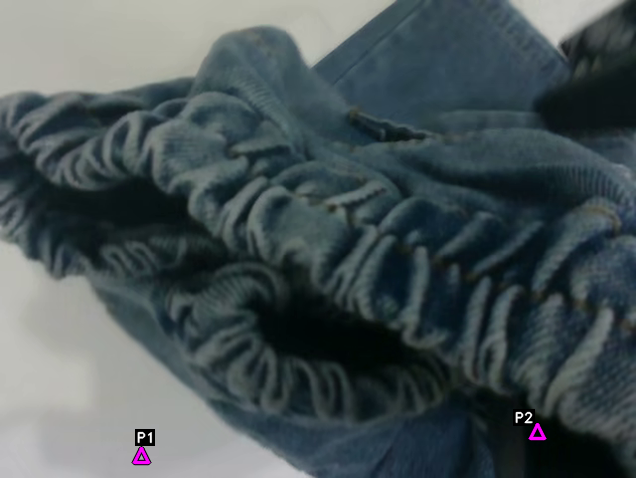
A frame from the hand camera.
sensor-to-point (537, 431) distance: 9.2cm
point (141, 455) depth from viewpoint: 37.0cm
